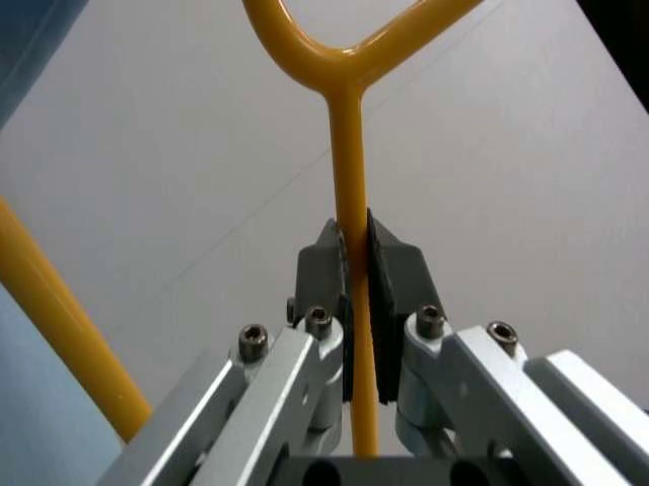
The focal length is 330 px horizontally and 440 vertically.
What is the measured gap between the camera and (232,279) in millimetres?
584

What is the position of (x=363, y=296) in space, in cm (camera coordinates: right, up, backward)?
(1.6, -1.4, -12.3)

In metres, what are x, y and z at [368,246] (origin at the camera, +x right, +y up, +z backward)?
(0.017, 0.000, -0.121)

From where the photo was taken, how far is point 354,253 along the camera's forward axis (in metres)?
0.12

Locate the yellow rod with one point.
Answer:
[348, 171]

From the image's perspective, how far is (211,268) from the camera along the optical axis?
0.58 m

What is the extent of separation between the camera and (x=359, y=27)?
0.64m

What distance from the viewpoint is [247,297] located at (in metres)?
0.58

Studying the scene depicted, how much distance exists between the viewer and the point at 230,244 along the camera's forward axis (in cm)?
58.4

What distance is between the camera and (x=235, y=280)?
584mm

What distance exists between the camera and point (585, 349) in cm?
69.6
